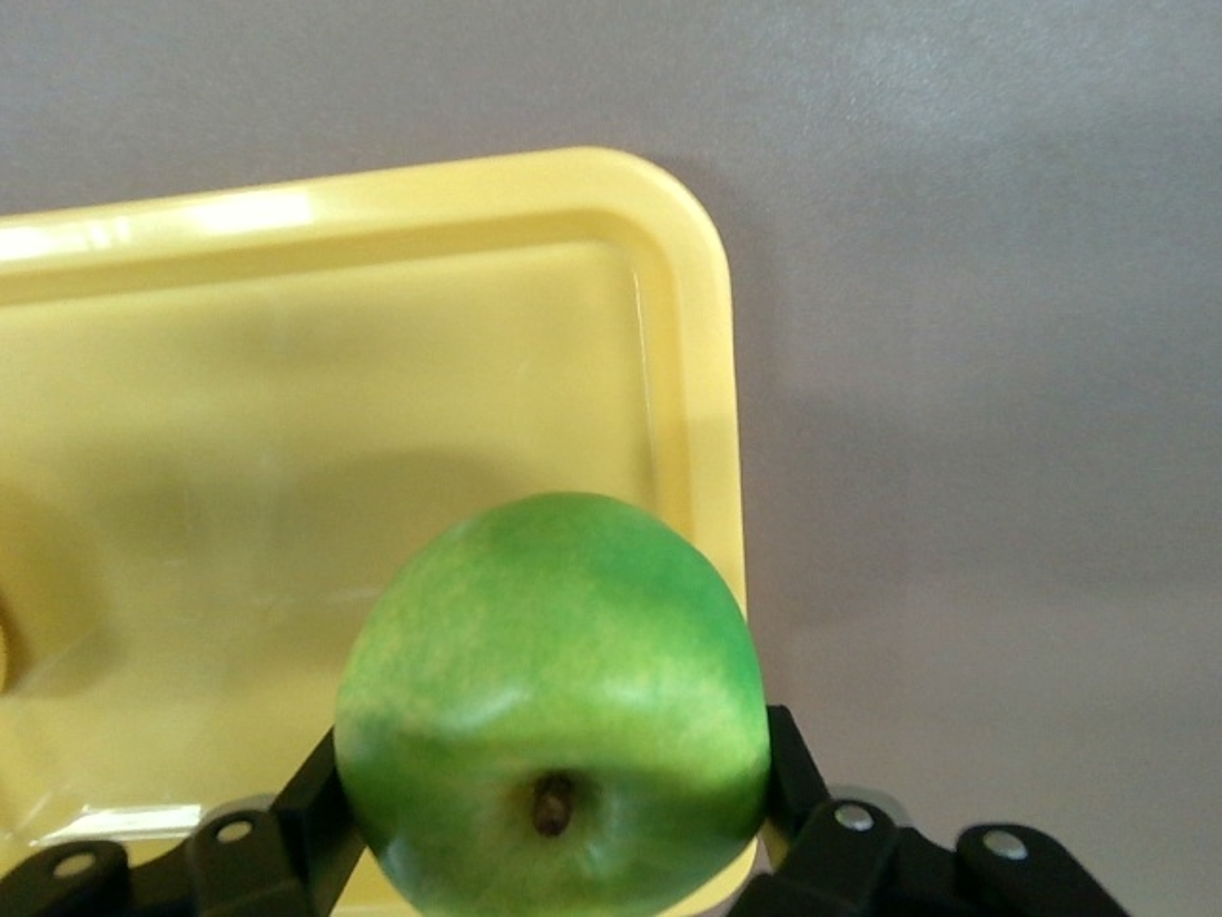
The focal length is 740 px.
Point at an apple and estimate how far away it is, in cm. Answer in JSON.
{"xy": [552, 709], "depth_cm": 10.9}
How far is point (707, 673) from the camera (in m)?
0.116
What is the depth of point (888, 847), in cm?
10.2
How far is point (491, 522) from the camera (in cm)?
13.2
